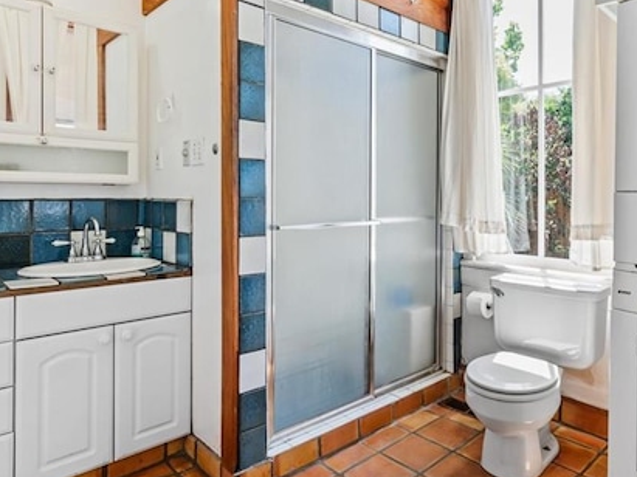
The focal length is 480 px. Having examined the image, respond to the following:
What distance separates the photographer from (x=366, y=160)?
2.34 m

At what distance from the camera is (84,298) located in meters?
1.93

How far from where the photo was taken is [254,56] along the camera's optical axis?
72.5 inches

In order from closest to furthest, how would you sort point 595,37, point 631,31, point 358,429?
point 631,31
point 595,37
point 358,429

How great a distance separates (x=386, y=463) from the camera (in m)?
2.11

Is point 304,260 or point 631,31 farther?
point 304,260

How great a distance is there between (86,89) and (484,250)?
6.82 feet

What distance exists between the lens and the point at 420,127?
2.59 m

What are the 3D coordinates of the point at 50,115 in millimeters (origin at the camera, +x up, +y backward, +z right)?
(546, -2225, -1165)

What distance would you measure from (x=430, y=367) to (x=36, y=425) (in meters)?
1.89

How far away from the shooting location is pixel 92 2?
93.4 inches

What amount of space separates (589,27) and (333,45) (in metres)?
1.12

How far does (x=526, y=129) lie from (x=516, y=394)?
1.43 metres

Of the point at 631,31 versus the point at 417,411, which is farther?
the point at 417,411

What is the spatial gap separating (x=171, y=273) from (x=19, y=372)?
0.61 metres

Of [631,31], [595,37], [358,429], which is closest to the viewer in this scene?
[631,31]

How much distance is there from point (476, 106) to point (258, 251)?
1.36 m

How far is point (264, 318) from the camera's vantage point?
6.43 feet

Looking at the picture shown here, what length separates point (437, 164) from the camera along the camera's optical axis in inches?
106

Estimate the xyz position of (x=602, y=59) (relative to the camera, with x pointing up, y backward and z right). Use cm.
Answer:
(77, -191, 122)

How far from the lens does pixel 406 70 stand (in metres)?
2.49

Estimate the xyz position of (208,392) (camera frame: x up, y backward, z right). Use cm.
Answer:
(-63, -207, -44)
